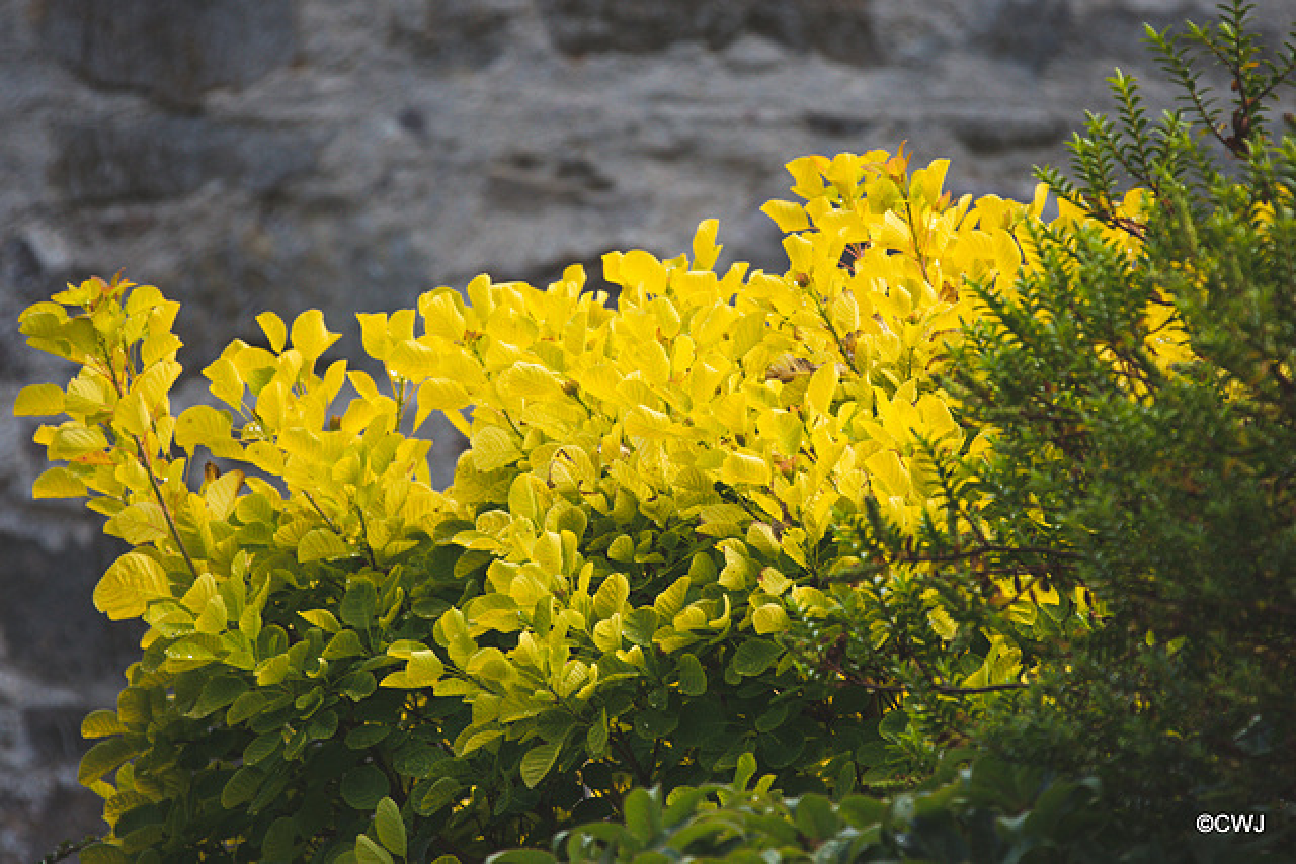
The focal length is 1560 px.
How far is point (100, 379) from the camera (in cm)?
109.0
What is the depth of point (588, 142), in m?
1.93
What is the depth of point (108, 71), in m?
1.90
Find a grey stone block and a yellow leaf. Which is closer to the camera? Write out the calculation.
Grey stone block: at (173, 158), depth ≈ 189.7 cm
Yellow leaf: at (130, 585), depth ≈ 108.4 cm
Depths: 108.4 < 189.7
Closer to the camera: yellow leaf
